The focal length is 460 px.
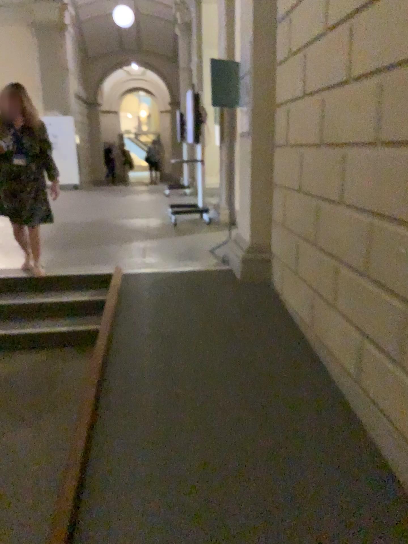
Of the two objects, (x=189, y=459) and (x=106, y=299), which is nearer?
(x=189, y=459)

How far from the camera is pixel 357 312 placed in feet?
6.93

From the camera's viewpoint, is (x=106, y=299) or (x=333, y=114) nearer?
(x=333, y=114)

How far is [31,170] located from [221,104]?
1.77m

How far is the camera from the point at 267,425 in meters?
2.12

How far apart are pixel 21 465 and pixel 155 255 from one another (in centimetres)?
265

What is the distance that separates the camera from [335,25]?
2227 millimetres

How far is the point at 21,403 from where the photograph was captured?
2.72 metres

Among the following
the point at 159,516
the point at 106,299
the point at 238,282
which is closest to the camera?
the point at 159,516

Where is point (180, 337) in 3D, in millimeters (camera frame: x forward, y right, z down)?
(2922, -143, 458)

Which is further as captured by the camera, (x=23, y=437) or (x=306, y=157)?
(x=306, y=157)

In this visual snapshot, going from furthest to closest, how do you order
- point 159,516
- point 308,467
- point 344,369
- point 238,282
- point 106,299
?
point 238,282 → point 106,299 → point 344,369 → point 308,467 → point 159,516

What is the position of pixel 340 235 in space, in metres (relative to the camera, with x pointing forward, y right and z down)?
(2.29, 0.68, -0.15)

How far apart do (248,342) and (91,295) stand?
1519mm

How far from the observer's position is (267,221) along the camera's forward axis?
3793mm

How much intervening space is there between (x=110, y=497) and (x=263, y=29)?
314 cm

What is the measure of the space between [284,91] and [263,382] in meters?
1.98

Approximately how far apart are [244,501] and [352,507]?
0.40 metres

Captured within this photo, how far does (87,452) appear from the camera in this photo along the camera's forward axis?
1957 mm

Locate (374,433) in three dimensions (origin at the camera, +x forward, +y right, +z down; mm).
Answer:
(1981, 738, 723)

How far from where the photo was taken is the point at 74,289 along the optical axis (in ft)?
13.2

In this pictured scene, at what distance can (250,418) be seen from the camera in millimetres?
2166

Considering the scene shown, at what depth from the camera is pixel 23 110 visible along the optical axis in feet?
12.7
